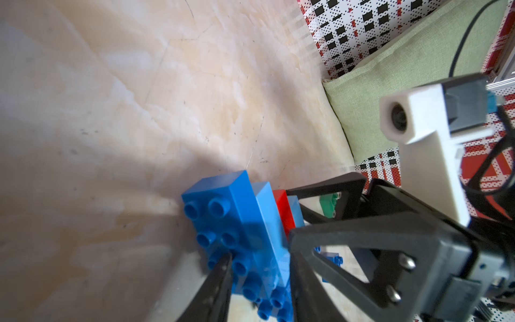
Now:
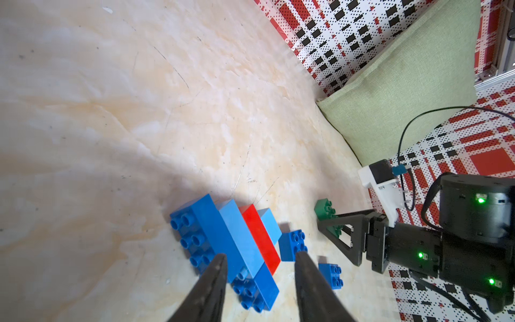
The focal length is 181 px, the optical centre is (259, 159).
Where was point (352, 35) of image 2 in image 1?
[370, 13]
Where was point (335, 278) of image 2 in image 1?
hidden
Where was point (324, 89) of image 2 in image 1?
[328, 71]
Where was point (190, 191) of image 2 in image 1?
[192, 166]
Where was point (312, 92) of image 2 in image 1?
[319, 71]
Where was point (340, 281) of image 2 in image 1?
hidden
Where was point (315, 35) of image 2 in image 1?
[330, 5]
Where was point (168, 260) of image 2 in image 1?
[158, 269]
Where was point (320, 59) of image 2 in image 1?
[330, 35]
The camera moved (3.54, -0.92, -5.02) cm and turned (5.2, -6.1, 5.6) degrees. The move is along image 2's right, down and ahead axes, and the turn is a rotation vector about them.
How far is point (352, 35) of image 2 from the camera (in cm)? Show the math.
Match in image 1: (370, 13)
Lens distortion: small, but non-square pixels can throw off triangulation
Estimated depth ≈ 51.8 cm
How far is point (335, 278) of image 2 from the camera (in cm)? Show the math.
Match in image 1: hidden, so can't triangulate
Estimated depth ≈ 26.9 cm
